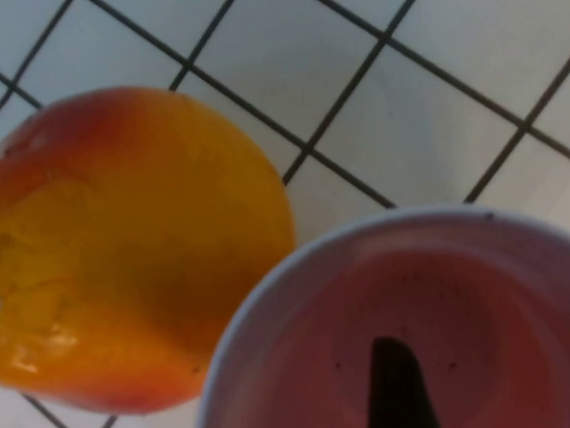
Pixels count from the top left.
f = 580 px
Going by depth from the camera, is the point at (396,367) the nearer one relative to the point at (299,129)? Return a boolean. True
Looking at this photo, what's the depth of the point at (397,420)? ~8.3 centimetres
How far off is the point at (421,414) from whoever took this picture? ~8.5 centimetres
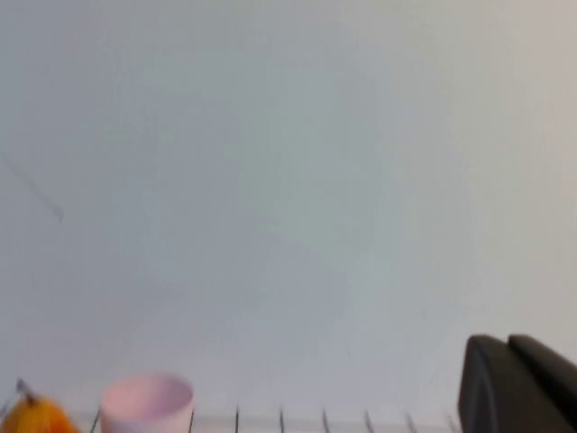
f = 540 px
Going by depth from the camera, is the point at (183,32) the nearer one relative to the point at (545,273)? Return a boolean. True
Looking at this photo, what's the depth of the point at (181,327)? ~53.5 centimetres
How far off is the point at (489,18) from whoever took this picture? ~50.2 centimetres
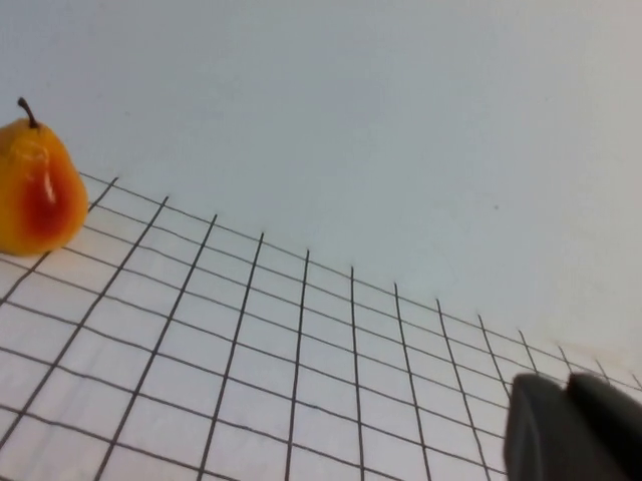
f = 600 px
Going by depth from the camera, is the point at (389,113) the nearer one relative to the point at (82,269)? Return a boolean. False
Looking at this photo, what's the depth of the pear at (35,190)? ~39.9 centimetres
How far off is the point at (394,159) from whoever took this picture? ~57.8 centimetres
